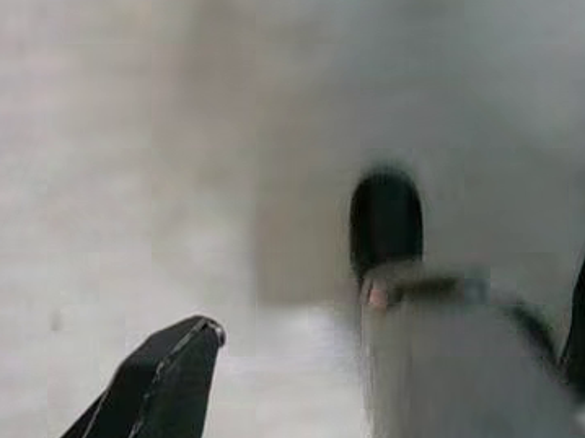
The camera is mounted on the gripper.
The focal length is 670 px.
**Question:** The surface at (121, 414) — depth? Use a full sentence.
**Answer:** The distance from the camera to the surface at (121, 414) is 8.3cm.

**Question:** Find the depth of the surface at (362, 240). Use a full sentence.
**Answer:** The z-distance from the camera to the surface at (362, 240) is 63.1cm.

**Question:** What's the depth to the surface at (153, 166)? Use a full sentence.
**Answer:** In camera coordinates, the surface at (153, 166) has a depth of 65.6cm.

**Question:** How much distance separates the camera from the surface at (333, 20)? Use a full sentence.
**Answer:** The z-distance from the camera to the surface at (333, 20) is 62.4cm.

**Question:** Along the viewing direction, how far away is the surface at (333, 347)? Use a full sentence.
**Answer:** The distance from the camera to the surface at (333, 347) is 67.7cm.

**Question:** Would you say the surface at (184, 188) sits under 46cm away from the camera?
**Answer:** Nope.

**Question:** For this image, determine the depth of the surface at (196, 131). Use a full sentence.
**Answer:** The distance from the camera to the surface at (196, 131) comes out to 64.9cm.

**Question:** Find the distance between the surface at (153, 166) and the surface at (333, 20). Use a full sentence.
**Answer:** The segment joining the surface at (153, 166) and the surface at (333, 20) has a length of 22.1cm.

